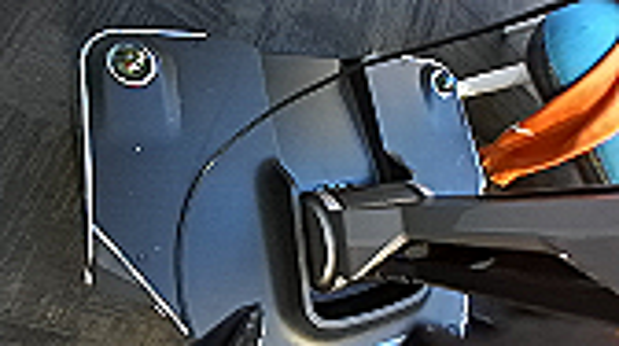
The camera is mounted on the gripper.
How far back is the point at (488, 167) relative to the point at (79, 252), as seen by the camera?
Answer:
About 37.0 cm.
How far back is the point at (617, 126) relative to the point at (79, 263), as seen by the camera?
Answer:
About 16.6 cm.
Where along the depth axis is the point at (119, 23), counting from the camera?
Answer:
About 67.6 cm.
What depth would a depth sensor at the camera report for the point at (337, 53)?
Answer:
About 90.5 cm.
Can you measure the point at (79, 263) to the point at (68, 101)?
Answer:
About 30.8 cm.
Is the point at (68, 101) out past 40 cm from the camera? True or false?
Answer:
True.
